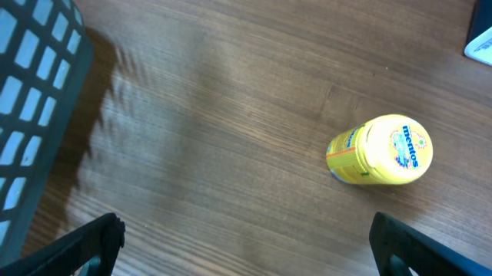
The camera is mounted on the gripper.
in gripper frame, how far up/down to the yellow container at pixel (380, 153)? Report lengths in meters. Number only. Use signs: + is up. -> -0.021
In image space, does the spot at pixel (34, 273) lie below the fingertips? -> Yes
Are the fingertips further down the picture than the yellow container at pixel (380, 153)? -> Yes
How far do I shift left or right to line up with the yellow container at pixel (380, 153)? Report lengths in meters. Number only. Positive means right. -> +0.103
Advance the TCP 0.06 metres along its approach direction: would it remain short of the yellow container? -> Yes
